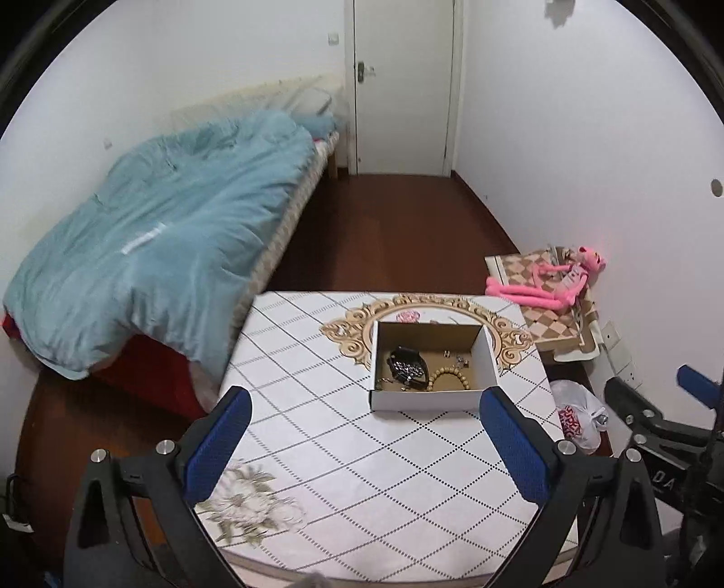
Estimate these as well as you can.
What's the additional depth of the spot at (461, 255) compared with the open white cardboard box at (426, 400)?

106.6 cm

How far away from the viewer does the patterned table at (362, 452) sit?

34.7 cm

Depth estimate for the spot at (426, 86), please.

167.3 cm

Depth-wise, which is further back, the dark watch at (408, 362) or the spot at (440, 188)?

the spot at (440, 188)

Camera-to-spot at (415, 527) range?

26.9 cm

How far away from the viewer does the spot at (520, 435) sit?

7.6 cm

